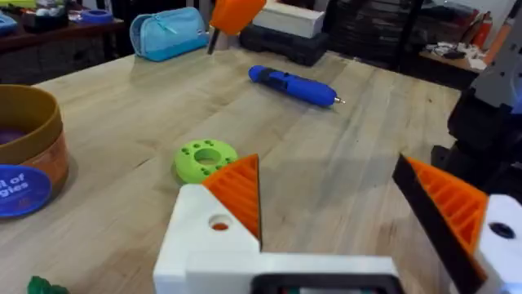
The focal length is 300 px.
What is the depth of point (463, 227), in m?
0.11
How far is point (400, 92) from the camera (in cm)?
77.2
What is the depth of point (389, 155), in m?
0.52
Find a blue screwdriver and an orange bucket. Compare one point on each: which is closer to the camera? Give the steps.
Blue screwdriver: at (294, 84), depth ≈ 65.0 cm
Orange bucket: at (24, 163), depth ≈ 28.8 cm
Compare the depths: 28.8 < 65.0
Closer to the camera: orange bucket
